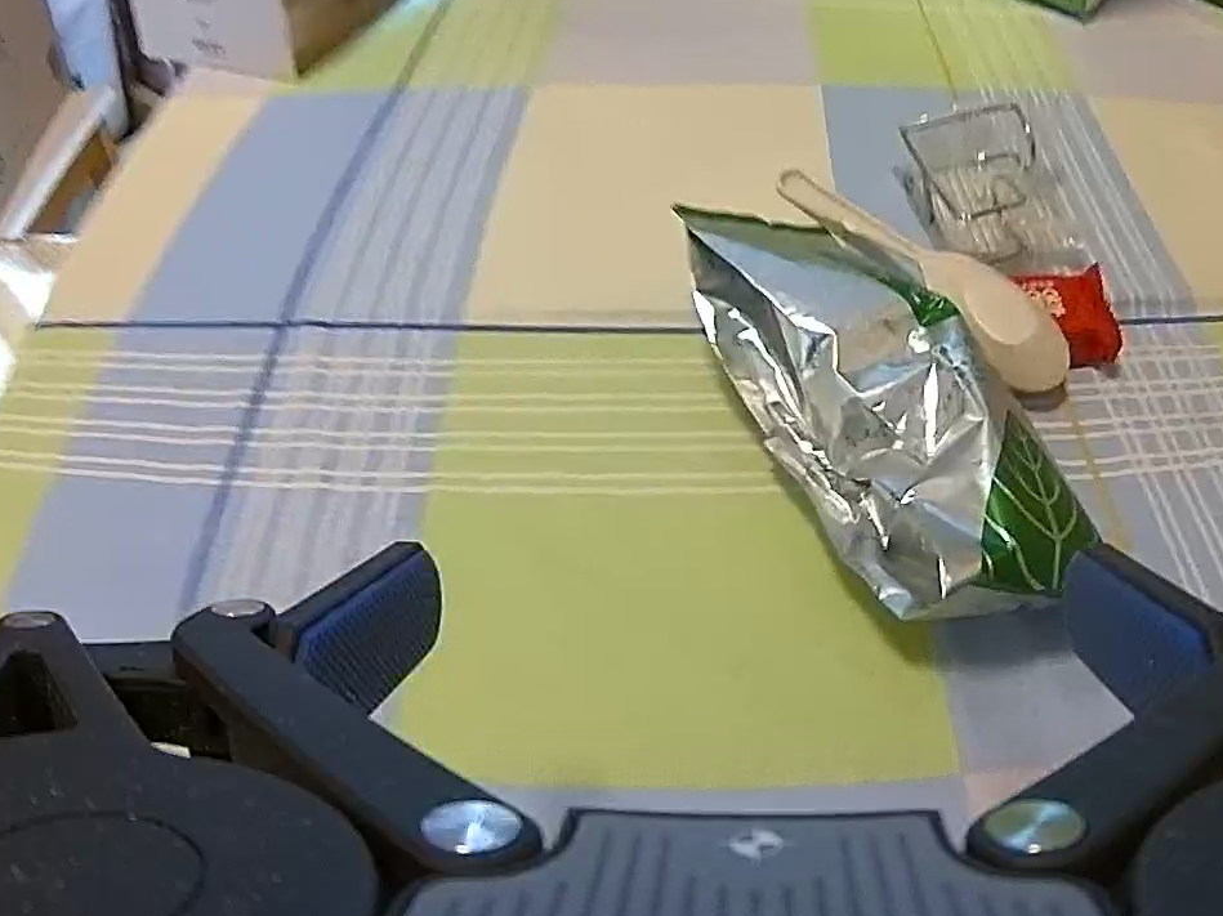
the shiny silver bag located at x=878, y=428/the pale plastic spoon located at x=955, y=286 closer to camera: the shiny silver bag
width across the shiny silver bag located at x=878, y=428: 7.0 cm
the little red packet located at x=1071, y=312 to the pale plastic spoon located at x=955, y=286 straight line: 4.6 cm
